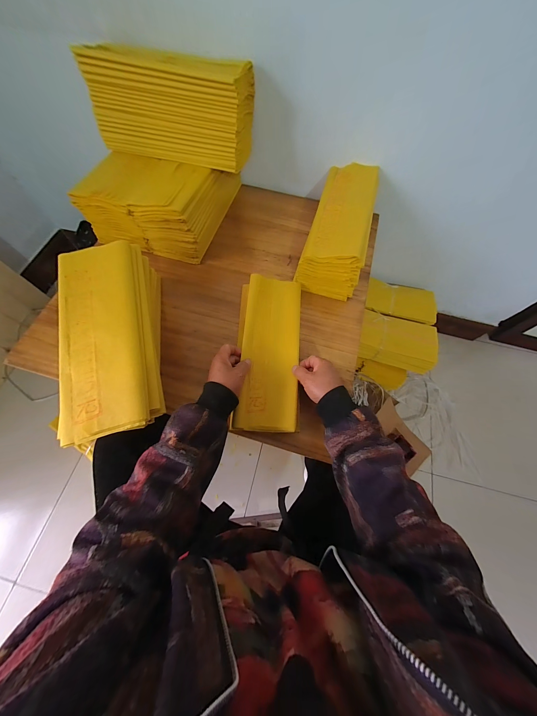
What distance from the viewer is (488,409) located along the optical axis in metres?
1.10

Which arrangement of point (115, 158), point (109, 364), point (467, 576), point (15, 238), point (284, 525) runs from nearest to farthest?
point (467, 576) → point (109, 364) → point (284, 525) → point (115, 158) → point (15, 238)

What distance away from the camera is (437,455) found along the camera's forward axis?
86.0 centimetres

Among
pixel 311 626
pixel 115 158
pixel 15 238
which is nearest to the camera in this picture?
pixel 311 626

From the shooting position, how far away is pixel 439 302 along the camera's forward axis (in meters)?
0.98

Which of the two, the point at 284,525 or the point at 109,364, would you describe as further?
the point at 284,525

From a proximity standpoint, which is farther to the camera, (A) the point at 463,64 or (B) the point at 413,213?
(B) the point at 413,213

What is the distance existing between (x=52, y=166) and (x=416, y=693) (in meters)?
1.61

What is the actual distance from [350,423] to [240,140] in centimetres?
60.2

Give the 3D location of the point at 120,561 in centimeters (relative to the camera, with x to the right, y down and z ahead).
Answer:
(-13.4, 18.5, 22.0)

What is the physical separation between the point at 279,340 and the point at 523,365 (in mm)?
1200

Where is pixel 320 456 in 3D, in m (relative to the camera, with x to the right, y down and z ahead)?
(0.090, 0.171, 0.421)

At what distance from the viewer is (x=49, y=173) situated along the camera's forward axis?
3.244 feet

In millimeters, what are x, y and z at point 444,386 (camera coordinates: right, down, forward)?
(852, 137, 1169)

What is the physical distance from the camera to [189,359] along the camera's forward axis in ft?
1.60

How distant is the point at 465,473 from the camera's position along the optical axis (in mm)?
834

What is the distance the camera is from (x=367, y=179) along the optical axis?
1.792 feet

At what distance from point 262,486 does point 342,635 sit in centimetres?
65.9

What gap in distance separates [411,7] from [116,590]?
4.165ft

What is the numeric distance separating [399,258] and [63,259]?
3.597ft

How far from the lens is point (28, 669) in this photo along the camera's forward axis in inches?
5.77

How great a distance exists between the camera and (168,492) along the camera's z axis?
290mm

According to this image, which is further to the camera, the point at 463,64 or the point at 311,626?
the point at 463,64
